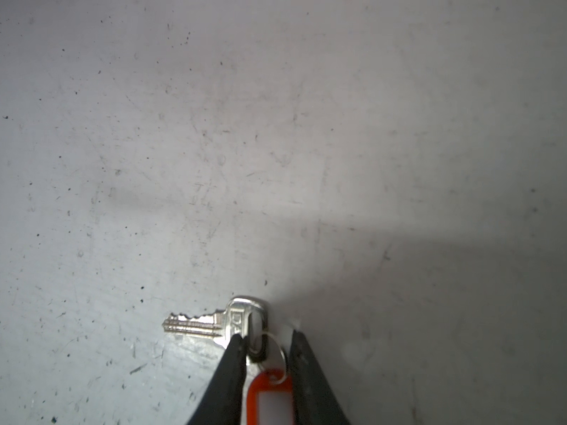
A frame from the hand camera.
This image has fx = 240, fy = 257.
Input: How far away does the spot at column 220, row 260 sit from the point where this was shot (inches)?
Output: 4.3 in.
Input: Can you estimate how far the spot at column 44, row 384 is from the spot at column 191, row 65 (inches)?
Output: 7.3 in.
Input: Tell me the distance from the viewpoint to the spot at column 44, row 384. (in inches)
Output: 5.0 in.
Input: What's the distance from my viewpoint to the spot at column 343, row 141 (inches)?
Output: 4.0 in.
